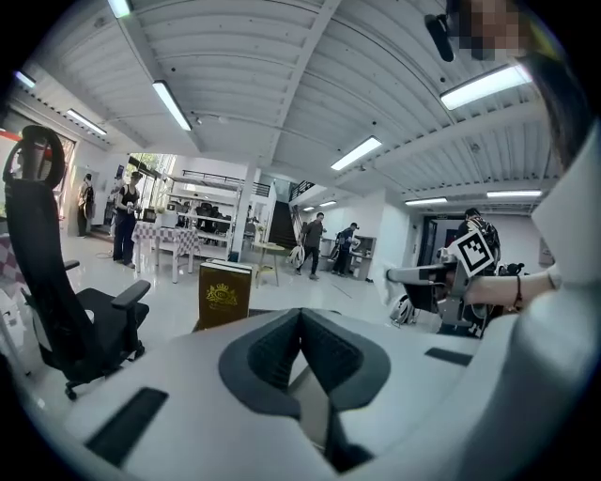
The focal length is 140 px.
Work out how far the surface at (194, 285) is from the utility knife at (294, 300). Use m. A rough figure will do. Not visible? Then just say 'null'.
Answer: null
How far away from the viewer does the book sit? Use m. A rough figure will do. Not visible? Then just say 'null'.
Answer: 0.4 m.
